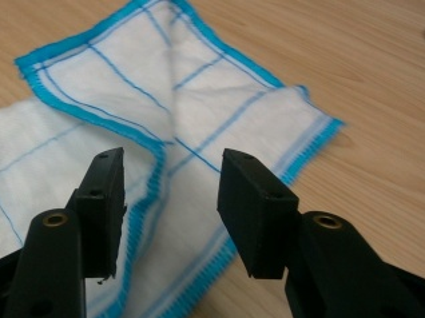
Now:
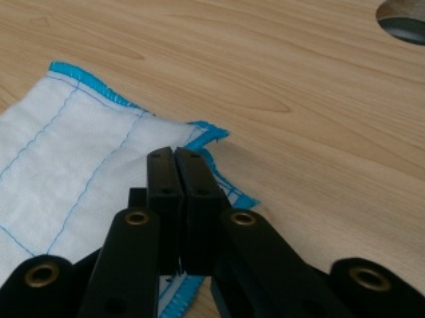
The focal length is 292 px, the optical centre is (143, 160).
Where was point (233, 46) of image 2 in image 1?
[317, 32]
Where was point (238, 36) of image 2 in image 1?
[321, 27]
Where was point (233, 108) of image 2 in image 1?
[319, 71]
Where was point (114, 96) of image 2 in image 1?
[225, 44]
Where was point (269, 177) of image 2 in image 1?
[348, 118]
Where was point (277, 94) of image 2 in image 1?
[352, 69]
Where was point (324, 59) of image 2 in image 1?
[387, 54]
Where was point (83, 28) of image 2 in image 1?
out of view
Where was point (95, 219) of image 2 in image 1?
[219, 118]
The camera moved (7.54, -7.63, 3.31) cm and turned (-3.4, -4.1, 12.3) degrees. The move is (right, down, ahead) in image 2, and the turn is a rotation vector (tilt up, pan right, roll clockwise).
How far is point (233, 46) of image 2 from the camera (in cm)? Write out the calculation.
Match in image 1: (317, 32)
Lens distortion: small
Without the rotation = (317, 32) rotated by (3.4, 4.1, -12.3) degrees = (317, -35)
Disparity in x = 317 - 233 = 84 px
Pixels from centre = 317 - 143 = 174 px
Depth = (focal length · move right - pixels from centre · move ahead) / disparity = (292 · 7.54 - 174 · 3.31) / 84 = (2201.68 - 575.94) / 84 = 1625.74 / 84 = 19.4 cm
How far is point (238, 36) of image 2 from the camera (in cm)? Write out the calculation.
Match in image 1: (321, 27)
Lens distortion: small
Without the rotation = (321, 27) rotated by (3.4, 4.1, -12.3) degrees = (320, -42)
Disparity in x = 320 - 238 = 82 px
Pixels from centre = 320 - 143 = 177 px
Depth = (focal length · move right - pixels from centre · move ahead) / disparity = (292 · 7.54 - 177 · 3.31) / 82 = (2201.68 - 585.87) / 82 = 1615.81 / 82 = 19.7 cm
